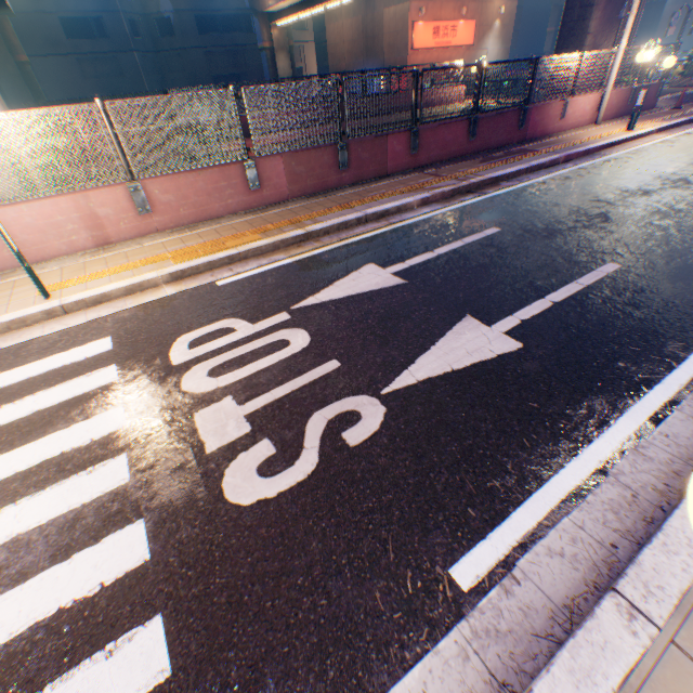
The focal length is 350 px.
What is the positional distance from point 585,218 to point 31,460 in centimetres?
904

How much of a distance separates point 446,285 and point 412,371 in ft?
6.49

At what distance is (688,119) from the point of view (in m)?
13.1

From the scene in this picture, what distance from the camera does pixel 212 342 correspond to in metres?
4.41

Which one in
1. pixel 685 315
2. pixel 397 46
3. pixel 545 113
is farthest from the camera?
pixel 397 46

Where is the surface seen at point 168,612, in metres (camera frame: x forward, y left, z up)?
(2.17, 1.11, -1.66)

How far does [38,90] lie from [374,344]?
3832cm

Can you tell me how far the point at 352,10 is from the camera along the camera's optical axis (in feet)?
98.1

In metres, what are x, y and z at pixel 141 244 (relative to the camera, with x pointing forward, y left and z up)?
(6.83, 4.05, 2.02)

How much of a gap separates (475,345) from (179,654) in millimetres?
3611

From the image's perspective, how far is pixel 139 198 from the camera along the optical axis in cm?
666

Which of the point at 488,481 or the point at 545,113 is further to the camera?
the point at 545,113

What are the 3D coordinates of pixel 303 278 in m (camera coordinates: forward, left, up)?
(5.62, 0.69, 1.10)

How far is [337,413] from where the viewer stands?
11.0 ft

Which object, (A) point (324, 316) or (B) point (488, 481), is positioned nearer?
(B) point (488, 481)

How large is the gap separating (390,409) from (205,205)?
647cm

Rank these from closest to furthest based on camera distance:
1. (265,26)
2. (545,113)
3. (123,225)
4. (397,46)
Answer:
(123,225) → (545,113) → (397,46) → (265,26)

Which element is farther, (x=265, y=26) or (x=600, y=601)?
(x=265, y=26)

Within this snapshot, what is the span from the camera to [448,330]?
4230mm

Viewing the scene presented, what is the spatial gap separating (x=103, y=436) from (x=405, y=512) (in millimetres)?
2899

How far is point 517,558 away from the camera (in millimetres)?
2256

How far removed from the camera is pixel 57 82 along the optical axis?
34219 mm

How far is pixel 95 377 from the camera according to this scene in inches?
159
